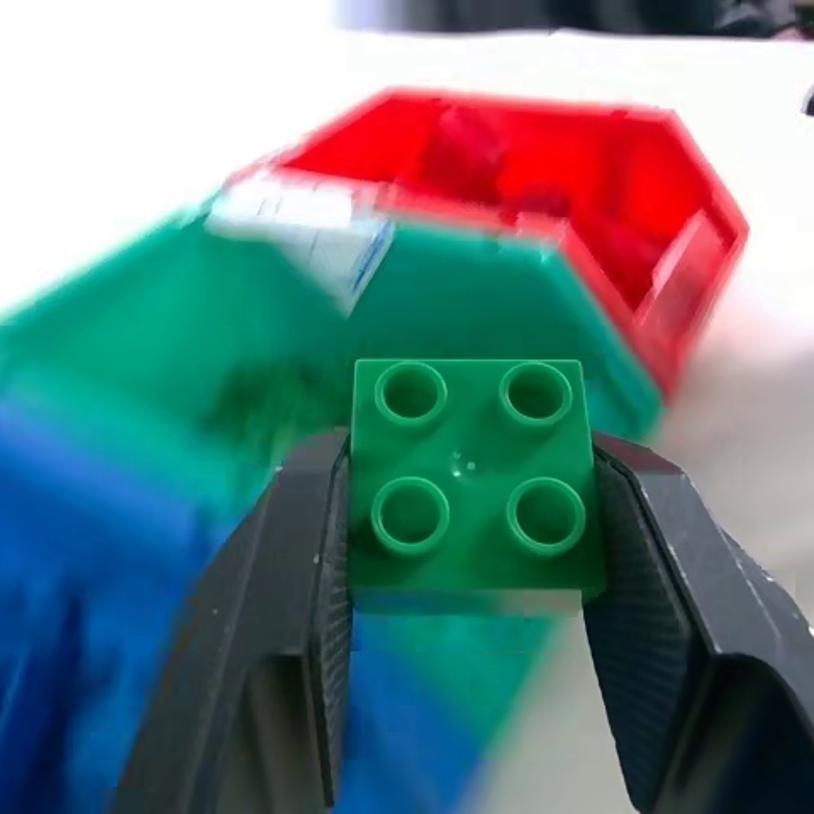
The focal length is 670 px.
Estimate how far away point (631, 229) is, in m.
0.304
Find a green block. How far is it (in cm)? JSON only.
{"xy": [473, 482], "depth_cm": 8.4}
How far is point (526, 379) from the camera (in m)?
0.090
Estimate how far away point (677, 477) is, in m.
0.077
